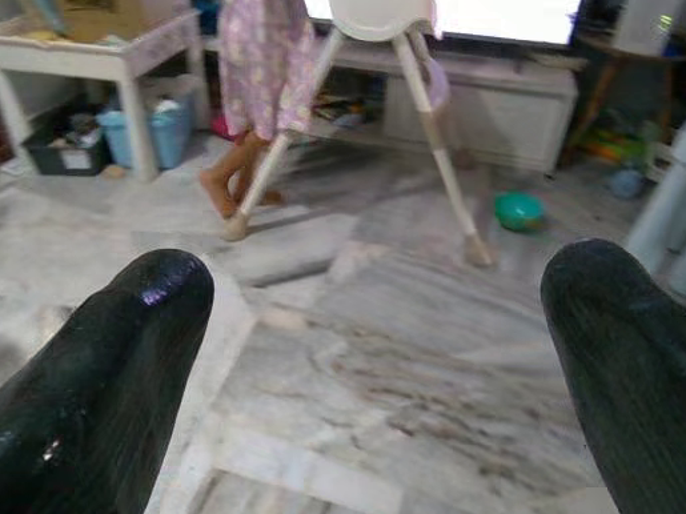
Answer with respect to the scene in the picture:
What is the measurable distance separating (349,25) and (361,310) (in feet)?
2.006

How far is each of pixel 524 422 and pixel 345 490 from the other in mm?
343

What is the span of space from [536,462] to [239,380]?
0.541 meters

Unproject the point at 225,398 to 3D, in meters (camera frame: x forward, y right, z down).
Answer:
(0.992, -0.215, 0.259)

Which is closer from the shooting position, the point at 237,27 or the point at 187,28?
the point at 237,27

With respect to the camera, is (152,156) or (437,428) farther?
(152,156)

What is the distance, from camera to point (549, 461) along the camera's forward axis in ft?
3.012

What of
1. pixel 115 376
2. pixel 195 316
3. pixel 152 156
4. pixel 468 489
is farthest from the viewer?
pixel 152 156

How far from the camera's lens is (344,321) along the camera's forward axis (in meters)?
1.158

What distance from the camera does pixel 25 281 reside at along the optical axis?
123.3cm

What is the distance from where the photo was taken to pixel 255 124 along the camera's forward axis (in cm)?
128.1

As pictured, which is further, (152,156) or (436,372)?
(152,156)

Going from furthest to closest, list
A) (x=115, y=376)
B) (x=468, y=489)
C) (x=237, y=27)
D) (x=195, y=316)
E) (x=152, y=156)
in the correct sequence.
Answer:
1. (x=152, y=156)
2. (x=237, y=27)
3. (x=468, y=489)
4. (x=195, y=316)
5. (x=115, y=376)

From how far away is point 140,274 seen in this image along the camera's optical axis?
0.295 ft

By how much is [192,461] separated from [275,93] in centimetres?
78.9

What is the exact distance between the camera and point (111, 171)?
1623 mm

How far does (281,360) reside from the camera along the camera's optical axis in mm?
1068

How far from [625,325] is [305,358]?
3.343 ft

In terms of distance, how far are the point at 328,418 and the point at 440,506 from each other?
0.234 meters

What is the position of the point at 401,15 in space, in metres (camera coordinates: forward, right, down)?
(1.129, 0.122, -0.506)

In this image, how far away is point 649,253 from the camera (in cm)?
101.9

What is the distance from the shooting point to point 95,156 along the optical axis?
159.5cm

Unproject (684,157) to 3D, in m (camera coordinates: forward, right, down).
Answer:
(0.917, 0.570, -0.166)
